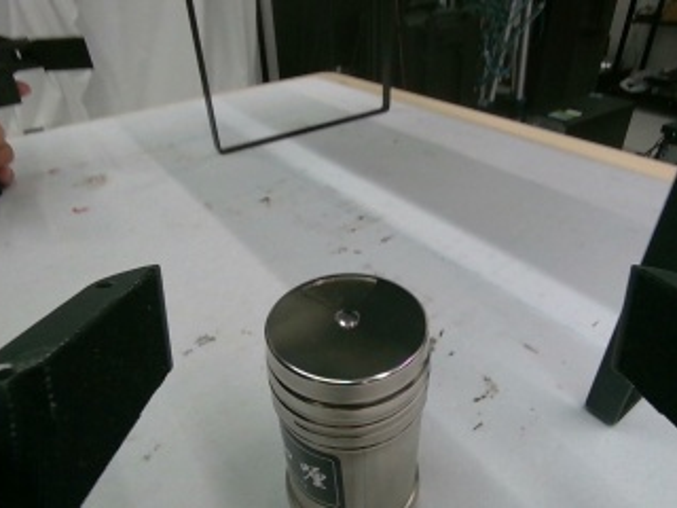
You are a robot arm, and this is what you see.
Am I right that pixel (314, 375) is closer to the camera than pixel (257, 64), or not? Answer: Yes.
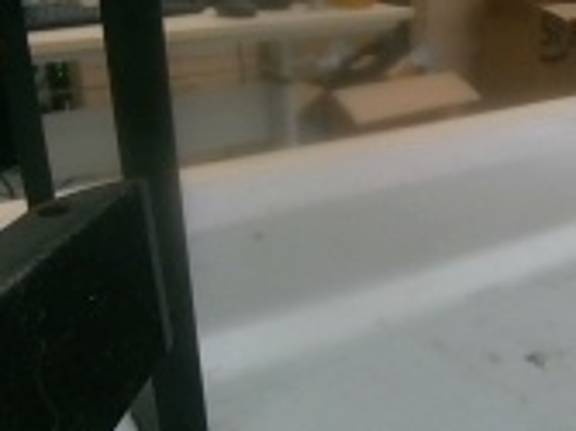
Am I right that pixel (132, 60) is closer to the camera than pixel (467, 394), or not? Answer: Yes.
